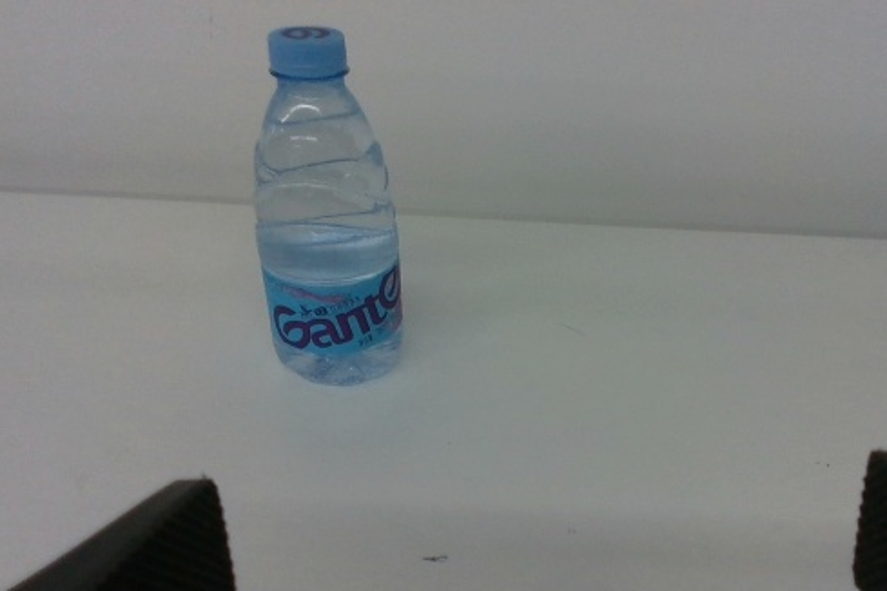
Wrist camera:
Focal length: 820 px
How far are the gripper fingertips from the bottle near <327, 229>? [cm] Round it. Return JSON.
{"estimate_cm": 27}

